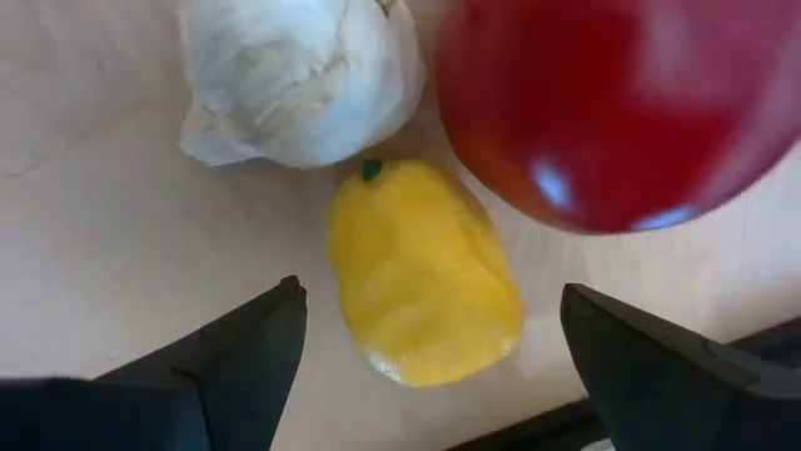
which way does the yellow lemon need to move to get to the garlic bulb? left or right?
left
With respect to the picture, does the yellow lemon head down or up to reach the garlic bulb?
up
